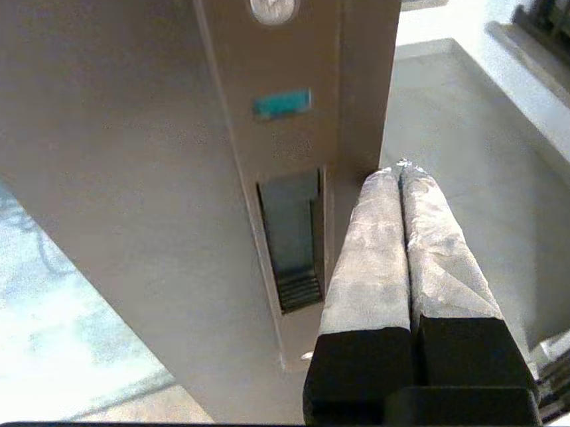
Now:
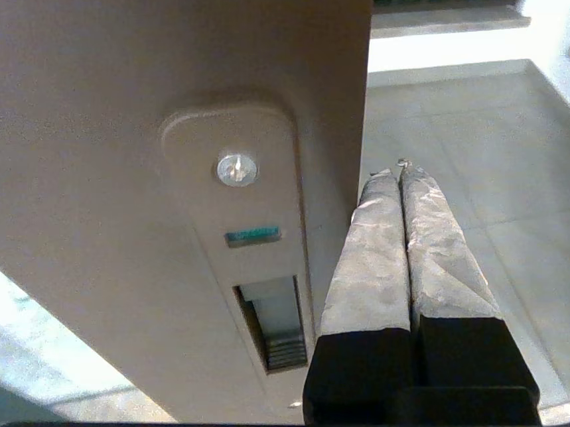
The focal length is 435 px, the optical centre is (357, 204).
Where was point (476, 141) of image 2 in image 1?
[406, 123]
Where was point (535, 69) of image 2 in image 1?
[458, 47]
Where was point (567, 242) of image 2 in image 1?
[500, 213]
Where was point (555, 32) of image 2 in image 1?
[473, 9]
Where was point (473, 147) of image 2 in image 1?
[403, 129]
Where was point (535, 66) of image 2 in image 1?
[458, 45]
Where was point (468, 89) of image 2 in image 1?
[394, 71]
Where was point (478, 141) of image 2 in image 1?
[407, 123]
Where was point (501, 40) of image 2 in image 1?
[422, 20]
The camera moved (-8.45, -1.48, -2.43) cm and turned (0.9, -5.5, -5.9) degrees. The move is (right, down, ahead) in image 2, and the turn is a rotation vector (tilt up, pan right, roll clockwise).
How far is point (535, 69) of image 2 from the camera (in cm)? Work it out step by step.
Match in image 1: (458, 47)
Lens distortion: small
Without the rotation = (458, 47) rotated by (-0.9, 5.5, 5.9) degrees = (518, 64)
Parallax in x = 518 - 535 = -17 px
Pixels from centre = 518 - 357 = 161 px
Depth = (focal length × move right - pixels from centre × move ahead) / parallax = (435 × (-8.45) - 161 × (-2.43)) / (-17) = (-3675.75 - (-391.23)) / (-17) = -3284.52 / (-17) = 193.2 cm
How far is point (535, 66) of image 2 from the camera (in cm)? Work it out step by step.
Match in image 1: (458, 45)
Lens distortion: small
Without the rotation = (458, 45) rotated by (-0.9, 5.5, 5.9) degrees = (518, 62)
Parallax in x = 518 - 535 = -17 px
Pixels from centre = 518 - 357 = 161 px
Depth = (focal length × move right - pixels from centre × move ahead) / parallax = (435 × (-8.45) - 161 × (-2.43)) / (-17) = (-3675.75 - (-391.23)) / (-17) = -3284.52 / (-17) = 193.2 cm
